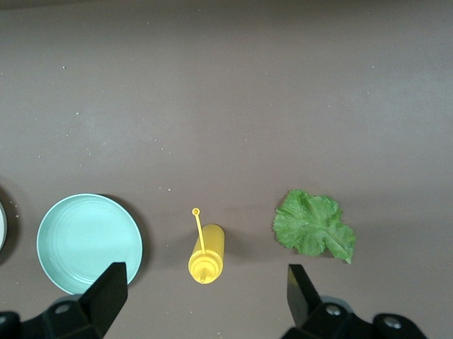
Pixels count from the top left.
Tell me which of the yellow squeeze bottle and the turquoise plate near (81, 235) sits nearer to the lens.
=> yellow squeeze bottle
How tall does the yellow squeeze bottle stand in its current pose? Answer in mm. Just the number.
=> 164
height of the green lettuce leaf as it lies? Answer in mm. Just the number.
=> 23
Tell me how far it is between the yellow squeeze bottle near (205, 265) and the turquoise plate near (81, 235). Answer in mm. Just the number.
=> 297
